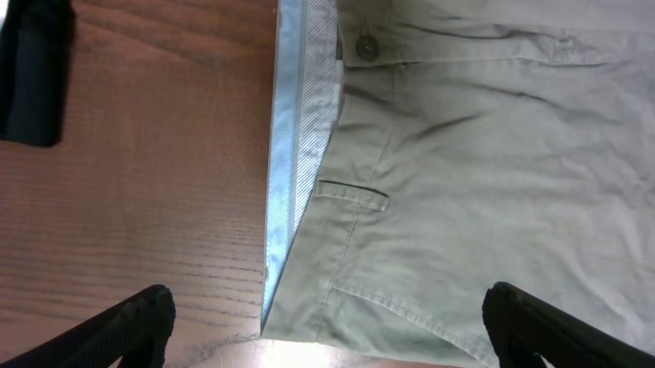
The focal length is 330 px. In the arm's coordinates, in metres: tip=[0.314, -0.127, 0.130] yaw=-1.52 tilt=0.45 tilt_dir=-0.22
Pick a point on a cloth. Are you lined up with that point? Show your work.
Cloth: at (485, 188)
Where the gripper would land: (304, 231)
Offset right in the picture: about 0.124 m
Offset up in the picture: about 0.029 m
Picture right, in the arm's axes = (cos(yaw), sin(yaw)) = (cos(-1.52), sin(-1.52)) = (0.051, -0.999)
Picture up, in the arm's axes = (-sin(yaw), cos(yaw)) = (0.999, 0.051)
Move = offset right * picture right + offset up * picture up = 0.124 * (0.051, -0.999) + 0.029 * (0.999, 0.051) = (0.035, -0.122) m
Target = tip + move = (0.314, -0.127) + (0.035, -0.122) = (0.349, -0.249) m
Distance to move = sqrt(0.035^2 + (-0.122)^2) = 0.127 m
Lined up (within 0.02 m)? 0.127 >= 0.02, so no
